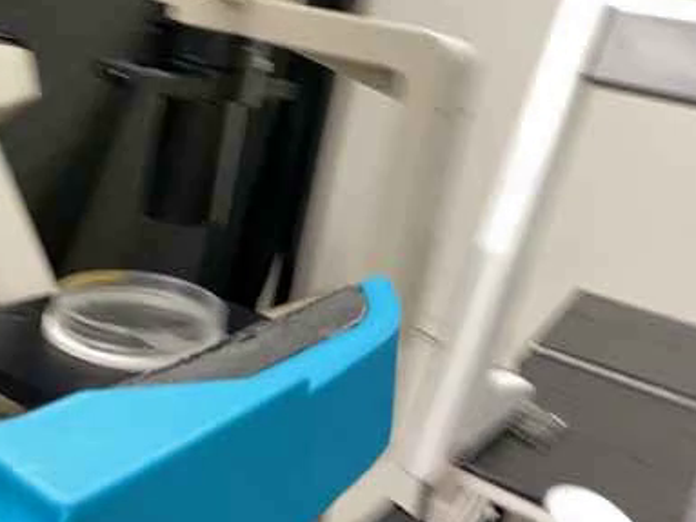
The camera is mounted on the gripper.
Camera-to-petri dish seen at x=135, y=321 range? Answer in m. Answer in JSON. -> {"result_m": 0.450}
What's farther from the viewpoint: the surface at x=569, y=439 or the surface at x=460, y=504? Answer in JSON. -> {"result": "surface at x=569, y=439"}
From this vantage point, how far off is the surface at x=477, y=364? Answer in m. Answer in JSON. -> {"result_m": 0.429}
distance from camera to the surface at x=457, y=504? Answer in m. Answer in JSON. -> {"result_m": 0.468}
